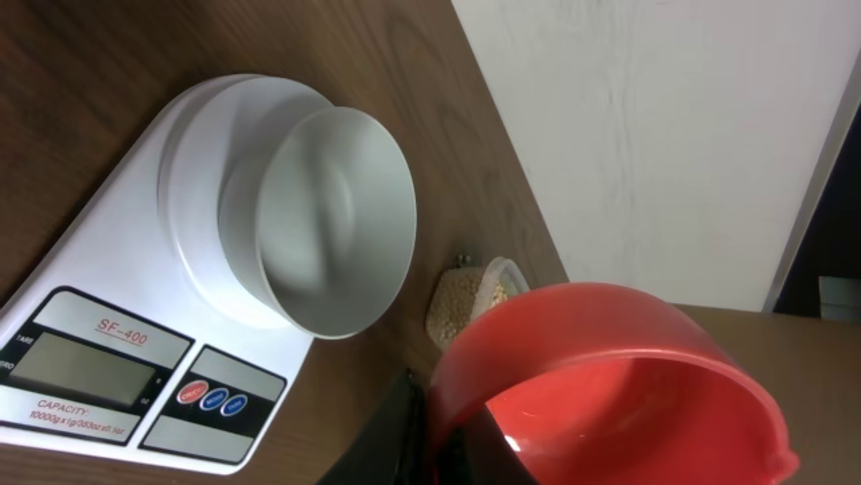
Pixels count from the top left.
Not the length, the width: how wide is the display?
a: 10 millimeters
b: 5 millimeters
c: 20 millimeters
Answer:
c
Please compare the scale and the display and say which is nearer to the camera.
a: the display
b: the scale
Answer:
a
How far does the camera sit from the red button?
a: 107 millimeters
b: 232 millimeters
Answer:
b
